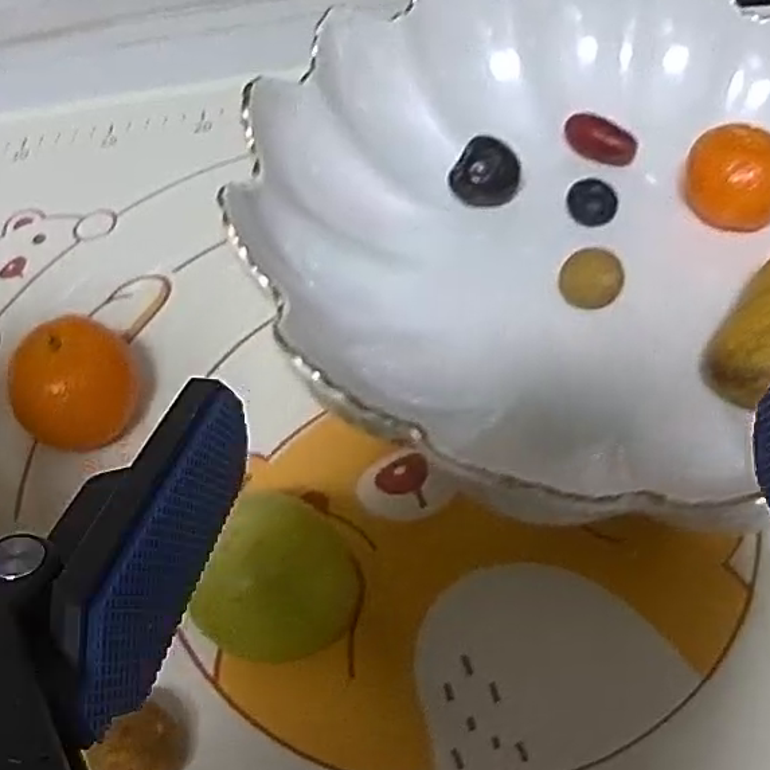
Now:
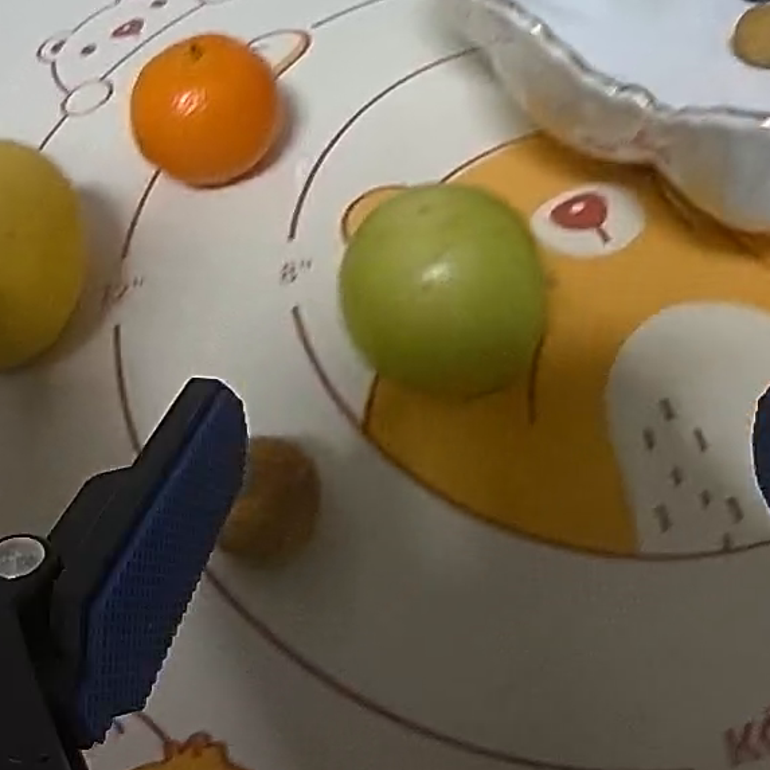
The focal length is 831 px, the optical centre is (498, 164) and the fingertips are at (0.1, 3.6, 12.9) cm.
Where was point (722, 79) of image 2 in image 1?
[545, 328]
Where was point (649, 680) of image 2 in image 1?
out of view
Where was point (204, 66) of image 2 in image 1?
[64, 356]
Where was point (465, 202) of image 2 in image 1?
[278, 504]
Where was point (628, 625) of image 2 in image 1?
out of view
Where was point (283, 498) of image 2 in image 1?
[143, 750]
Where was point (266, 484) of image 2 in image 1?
[133, 737]
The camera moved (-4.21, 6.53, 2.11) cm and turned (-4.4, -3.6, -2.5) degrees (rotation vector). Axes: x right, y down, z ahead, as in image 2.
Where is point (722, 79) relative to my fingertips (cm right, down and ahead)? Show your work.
Match in image 1: (545, 328)
Lens distortion: small
Corrected for the turn = (545, 328) rotated by (4.4, 3.6, 2.5) degrees = (591, 266)
Disparity in y = 266 - 79 = 187 px
Pixels from centre = 266 - 164 = 102 px
Depth = (focal length * move down - pixels from centre * move ahead) / disparity = (831 * 6.53 - 102 * 2.11) / 187 = (5426.43 - 215.22) / 187 = 5211.21 / 187 = 27.9 cm
Right of the camera ~ 7.8 cm
Down from the camera ~ -2.9 cm
Offset = (right, down, depth) - fingertips = (7.8, -2.9, 27.9) - (0.1, 3.6, 12.9) = (7.7, -6.5, 15.0) cm
Between the fingers? no
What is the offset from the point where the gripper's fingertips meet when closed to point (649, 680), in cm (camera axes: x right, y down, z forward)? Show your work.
Match in image 1: out of view, so can't triangulate
Depth ~ 14.2 cm
Right of the camera ~ 3.1 cm
Down from the camera ~ 10.4 cm
Offset = (right, down, depth) - fingertips = (3.1, 10.4, 14.2) - (0.1, 3.6, 12.9) = (3.0, 6.8, 1.3) cm
Between the fingers? no
